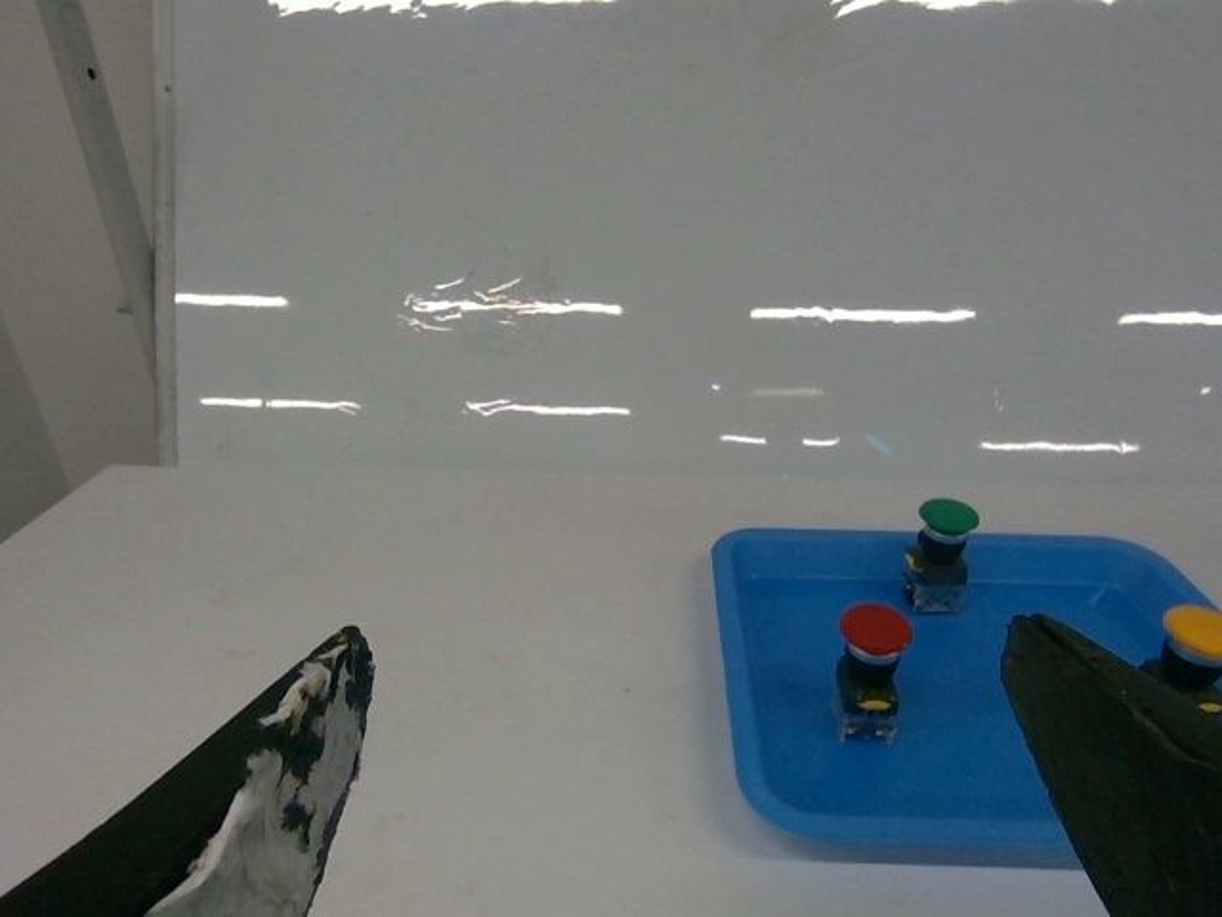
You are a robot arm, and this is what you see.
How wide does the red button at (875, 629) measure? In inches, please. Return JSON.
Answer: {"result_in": 1.5}
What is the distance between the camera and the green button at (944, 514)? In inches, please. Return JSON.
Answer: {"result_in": 20.0}
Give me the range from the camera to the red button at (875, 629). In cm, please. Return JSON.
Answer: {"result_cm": 40.6}
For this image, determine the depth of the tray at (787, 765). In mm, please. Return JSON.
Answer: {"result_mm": 418}
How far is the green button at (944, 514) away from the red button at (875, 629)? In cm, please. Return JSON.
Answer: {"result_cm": 14.2}
